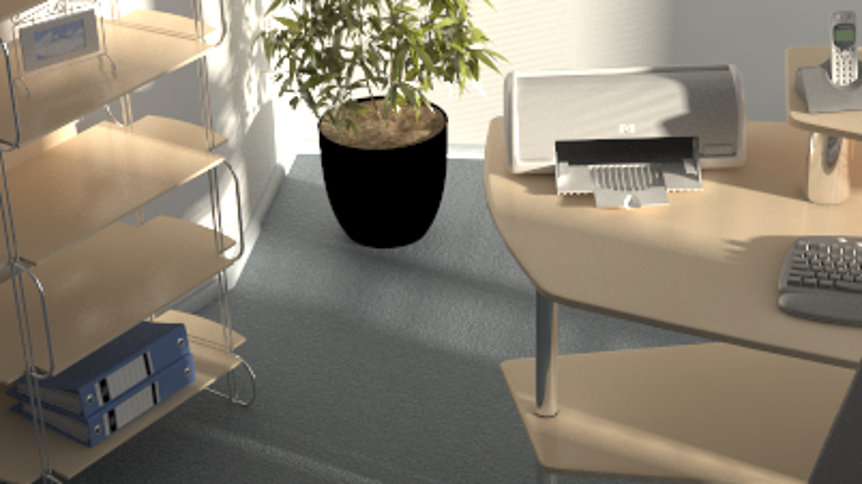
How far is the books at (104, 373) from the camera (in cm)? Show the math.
Endpoints: (47, 405), (184, 325)
Physical span: about 34.2 cm
Span in the image = sqrt((184 - 47)^2 + (405 - 325)^2) = 159 px
Focal length: about 1900 px
Distance from the camera = focal length * physical span / span in the image = 1900 * 34.2 / 159 = 408.7 cm
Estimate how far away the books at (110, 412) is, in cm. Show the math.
Endpoints: (48, 427), (195, 373)
Physical span: about 33.9 cm
Span in the image = sqrt((195 - 48)^2 + (427 - 373)^2) = 157 px
Distance from the camera = focal length * physical span / span in the image = 1900 * 33.9 / 157 = 410.3 cm
